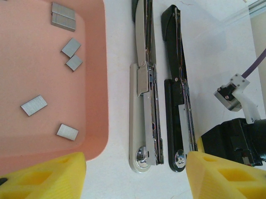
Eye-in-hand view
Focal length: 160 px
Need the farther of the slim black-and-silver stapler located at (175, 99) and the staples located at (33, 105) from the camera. The slim black-and-silver stapler is the more distant one.
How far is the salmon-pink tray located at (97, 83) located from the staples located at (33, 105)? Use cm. Best guess: 6.5 cm.
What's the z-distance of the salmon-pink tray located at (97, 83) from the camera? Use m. 0.176 m or so.
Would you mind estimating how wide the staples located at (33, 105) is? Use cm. About 1.2 cm.
